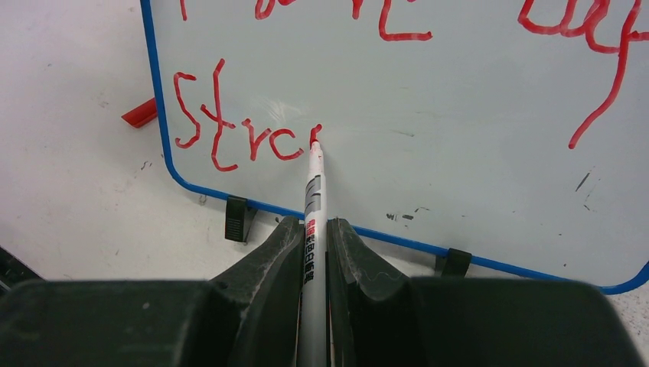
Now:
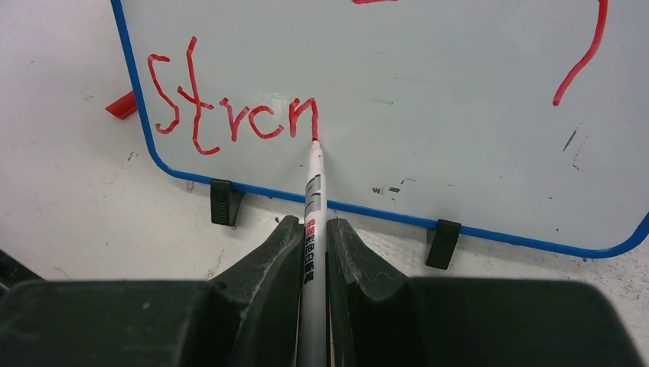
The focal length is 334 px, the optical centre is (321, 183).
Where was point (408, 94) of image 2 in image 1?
[429, 128]
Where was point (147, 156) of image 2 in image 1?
[162, 167]
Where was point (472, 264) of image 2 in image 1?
hidden
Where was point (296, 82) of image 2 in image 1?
[320, 108]
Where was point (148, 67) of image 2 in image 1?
[173, 84]
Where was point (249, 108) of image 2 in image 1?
[270, 130]
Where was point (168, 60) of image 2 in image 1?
[194, 78]
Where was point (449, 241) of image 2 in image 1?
[459, 270]
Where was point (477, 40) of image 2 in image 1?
[500, 83]
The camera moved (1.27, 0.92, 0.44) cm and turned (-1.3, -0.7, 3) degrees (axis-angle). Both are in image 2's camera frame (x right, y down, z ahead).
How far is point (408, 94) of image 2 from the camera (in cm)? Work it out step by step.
In image 1: (429, 128)
Lens distortion: small
Without the rotation = (429, 128) rotated by (1.3, 0.7, -3) degrees = (431, 114)
Parallax in x = 431 − 408 = 23 px
Pixels from centre = 431 − 321 = 110 px
Depth = (focal length × move right − pixels from centre × move ahead) ÷ parallax = (334 × 1.27 − 110 × 0.44) ÷ 23 = (424.18 − 48.4) ÷ 23 = 375.78 ÷ 23 = 16.3 cm
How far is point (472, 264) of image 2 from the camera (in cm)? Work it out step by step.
In image 1: hidden, so can't triangulate
Depth by eye ≈ 21.3 cm
